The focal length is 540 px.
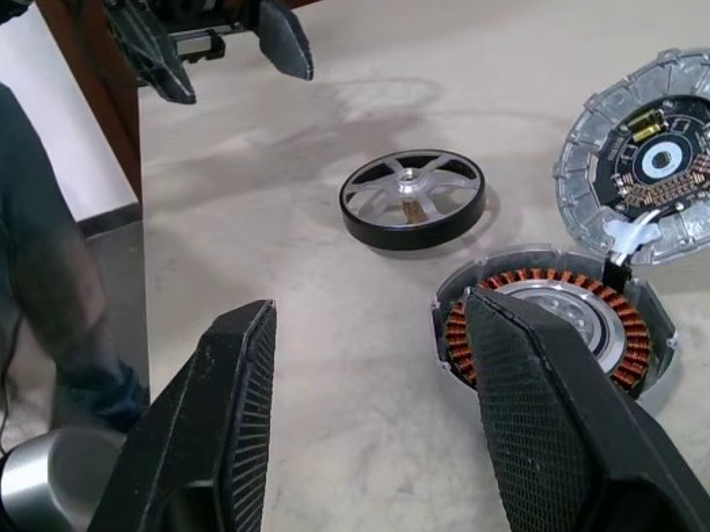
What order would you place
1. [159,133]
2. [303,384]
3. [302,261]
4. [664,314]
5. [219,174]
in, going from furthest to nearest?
[159,133]
[219,174]
[302,261]
[303,384]
[664,314]

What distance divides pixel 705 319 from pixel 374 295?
147mm

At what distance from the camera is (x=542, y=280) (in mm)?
234

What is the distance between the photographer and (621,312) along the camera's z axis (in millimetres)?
216

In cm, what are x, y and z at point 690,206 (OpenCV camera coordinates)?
(12.8, -2.3, 21.1)

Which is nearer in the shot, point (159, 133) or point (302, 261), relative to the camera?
point (302, 261)

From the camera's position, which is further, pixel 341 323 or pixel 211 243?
pixel 211 243

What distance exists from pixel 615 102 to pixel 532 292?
9.5cm

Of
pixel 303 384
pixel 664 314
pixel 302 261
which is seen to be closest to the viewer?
pixel 664 314

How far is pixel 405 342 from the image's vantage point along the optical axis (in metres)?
0.255

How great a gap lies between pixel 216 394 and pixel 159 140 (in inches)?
18.44

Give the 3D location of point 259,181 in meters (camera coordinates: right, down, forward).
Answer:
(-0.070, -0.063, 0.395)

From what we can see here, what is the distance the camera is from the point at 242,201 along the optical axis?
1.244 feet

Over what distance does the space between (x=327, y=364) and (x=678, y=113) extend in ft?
0.602

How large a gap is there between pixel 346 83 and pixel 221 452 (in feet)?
1.551

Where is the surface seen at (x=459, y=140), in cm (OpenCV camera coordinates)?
(7.3, -8.8, 38.2)

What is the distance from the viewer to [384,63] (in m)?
0.511

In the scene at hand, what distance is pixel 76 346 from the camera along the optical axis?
2.795 feet

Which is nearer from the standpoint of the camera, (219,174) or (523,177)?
(523,177)

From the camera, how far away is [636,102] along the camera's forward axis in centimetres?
23.8

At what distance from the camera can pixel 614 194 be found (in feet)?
0.785

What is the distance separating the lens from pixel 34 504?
32.8 cm

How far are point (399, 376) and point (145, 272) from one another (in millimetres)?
191
